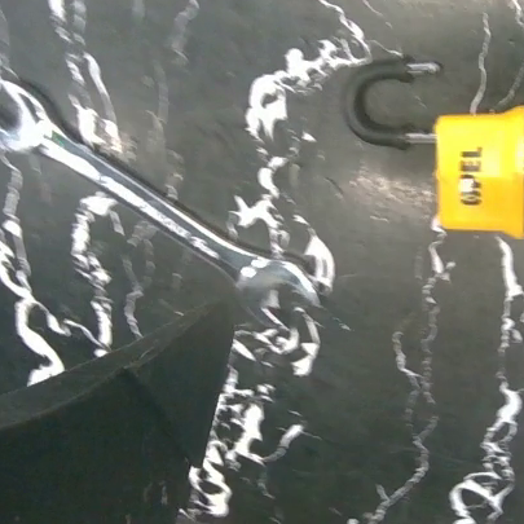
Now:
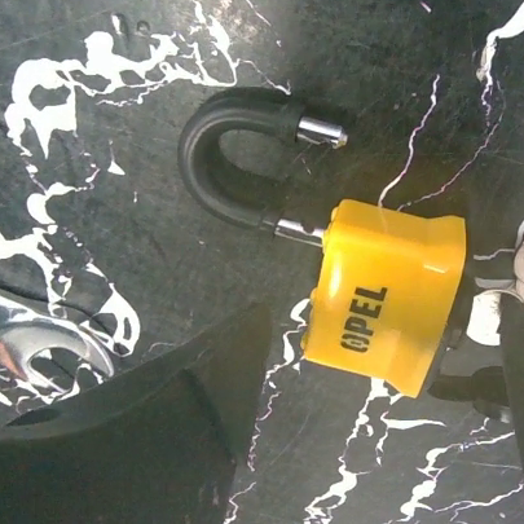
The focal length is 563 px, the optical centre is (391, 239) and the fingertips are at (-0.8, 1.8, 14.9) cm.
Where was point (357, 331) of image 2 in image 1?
[469, 187]
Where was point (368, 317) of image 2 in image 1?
[473, 173]
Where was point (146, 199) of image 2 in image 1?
[328, 154]
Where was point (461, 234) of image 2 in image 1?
out of view
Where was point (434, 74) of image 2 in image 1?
[482, 13]
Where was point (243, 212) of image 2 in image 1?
[385, 135]
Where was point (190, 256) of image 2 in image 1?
[359, 191]
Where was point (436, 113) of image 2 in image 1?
[491, 39]
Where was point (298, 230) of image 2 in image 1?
[420, 136]
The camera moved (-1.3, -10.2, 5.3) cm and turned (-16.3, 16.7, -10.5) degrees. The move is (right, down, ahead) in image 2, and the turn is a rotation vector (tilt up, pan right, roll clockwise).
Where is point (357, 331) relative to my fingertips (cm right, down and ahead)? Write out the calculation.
Same point in image 1: (469, 187)
Lens distortion: small
With the camera's turn undone = (469, 187) rotated by (16.3, -16.7, 10.5) degrees = (328, 17)
Disparity in y = 17 - 331 = -314 px
Pixels from centre = 17 - 239 = -222 px
Depth = (focal length × move down - pixels from centre × move ahead) / disparity = (563 × (-10.2) - (-222) × 5.3) / (-314) = (-5742.6 - (-1176.6)) / (-314) = -4566 / (-314) = 14.5 cm
Right of the camera = (x - centre x) × depth / focal length = (357 - 391) × 14.5 / 563 = -0.9 cm
Down from the camera = (y - centre y) × depth / focal length = (331 - 239) × 14.5 / 563 = 2.4 cm
Offset = (right, down, depth) - fingertips = (-0.9, 2.4, 14.5) - (-0.8, 1.8, 14.9) = (-0.1, 0.6, -0.4) cm
If I closed now, would that point be between the fingertips? yes
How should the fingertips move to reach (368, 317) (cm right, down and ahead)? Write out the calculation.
Same point in image 1: (473, 173)
Lens distortion: small
With the camera's turn undone = (473, 173) rotated by (16.3, -16.7, 10.5) degrees = (335, 3)
Disparity in y = 3 - 317 = -314 px
Pixels from centre = 3 - 239 = -236 px
Depth = (focal length × move down - pixels from centre × move ahead) / disparity = (563 × (-10.2) - (-236) × 5.3) / (-314) = (-5742.6 - (-1250.8)) / (-314) = -4491.8 / (-314) = 14.3 cm
Right of the camera = (x - centre x) × depth / focal length = (368 - 391) × 14.3 / 563 = -0.6 cm
Down from the camera = (y - centre y) × depth / focal length = (317 - 239) × 14.3 / 563 = 2.0 cm
Offset = (right, down, depth) - fingertips = (-0.6, 2.0, 14.3) - (-0.8, 1.8, 14.9) = (0.2, 0.2, -0.6) cm
If I closed now, would that point be between the fingertips? yes
